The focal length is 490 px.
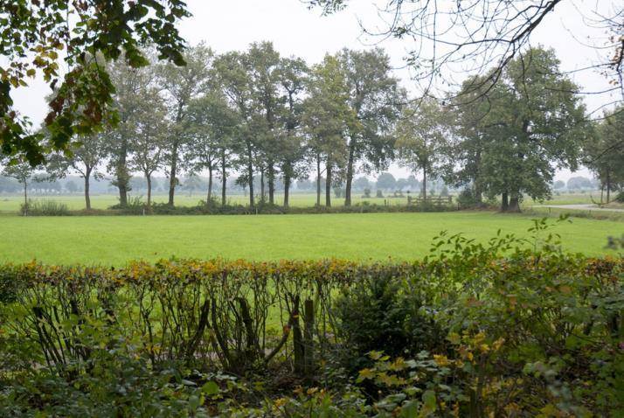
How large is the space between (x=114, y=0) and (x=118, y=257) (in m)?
13.0

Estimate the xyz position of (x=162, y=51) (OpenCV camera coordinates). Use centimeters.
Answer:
(-125, -132, 408)

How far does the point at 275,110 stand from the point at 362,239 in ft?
98.3

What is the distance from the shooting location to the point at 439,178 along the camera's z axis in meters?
51.3

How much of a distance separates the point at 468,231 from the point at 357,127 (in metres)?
25.1

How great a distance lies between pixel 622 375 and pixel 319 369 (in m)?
2.96

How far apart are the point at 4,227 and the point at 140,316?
84.5ft

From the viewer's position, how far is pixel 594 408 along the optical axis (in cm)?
264

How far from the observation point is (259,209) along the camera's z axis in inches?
1681

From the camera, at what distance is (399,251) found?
1664cm

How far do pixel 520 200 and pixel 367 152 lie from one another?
1710 cm

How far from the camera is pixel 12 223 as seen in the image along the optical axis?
29328 mm

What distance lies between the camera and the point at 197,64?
153ft

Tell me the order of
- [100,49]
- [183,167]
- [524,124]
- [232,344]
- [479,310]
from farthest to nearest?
1. [183,167]
2. [524,124]
3. [232,344]
4. [100,49]
5. [479,310]

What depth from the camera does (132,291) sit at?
557 centimetres

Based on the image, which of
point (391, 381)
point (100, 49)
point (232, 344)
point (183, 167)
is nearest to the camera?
point (391, 381)

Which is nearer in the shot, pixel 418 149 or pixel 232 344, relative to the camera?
pixel 232 344

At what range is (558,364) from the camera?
234 cm

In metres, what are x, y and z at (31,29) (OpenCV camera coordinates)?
(-2.78, -1.79, 4.85)

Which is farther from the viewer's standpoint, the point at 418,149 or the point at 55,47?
the point at 418,149

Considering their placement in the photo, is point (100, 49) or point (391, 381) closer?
point (391, 381)

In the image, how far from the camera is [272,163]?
4753 cm

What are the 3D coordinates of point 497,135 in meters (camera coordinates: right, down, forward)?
(15.31, -6.01, 40.22)
